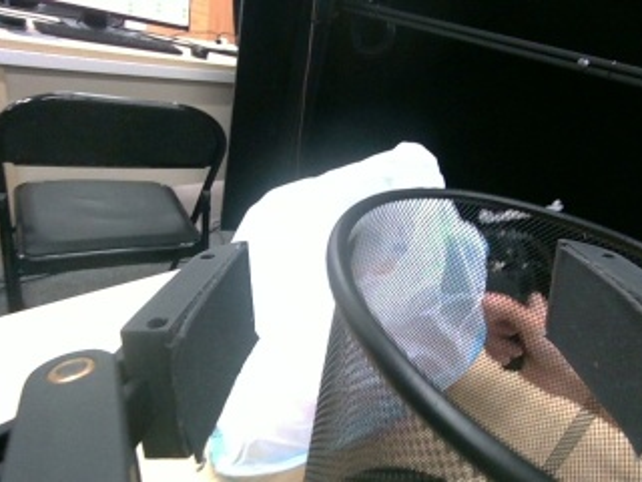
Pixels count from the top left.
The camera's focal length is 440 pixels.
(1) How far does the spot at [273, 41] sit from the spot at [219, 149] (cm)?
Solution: 63 cm
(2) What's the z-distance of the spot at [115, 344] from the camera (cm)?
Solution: 47 cm
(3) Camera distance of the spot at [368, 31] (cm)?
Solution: 150 cm
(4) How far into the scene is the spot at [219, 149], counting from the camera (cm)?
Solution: 108 cm
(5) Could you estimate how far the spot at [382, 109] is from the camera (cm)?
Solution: 153 cm
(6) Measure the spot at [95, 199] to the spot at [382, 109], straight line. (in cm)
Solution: 94 cm
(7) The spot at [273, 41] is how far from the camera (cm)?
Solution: 150 cm
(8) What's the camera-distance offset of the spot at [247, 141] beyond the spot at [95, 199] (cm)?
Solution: 43 cm
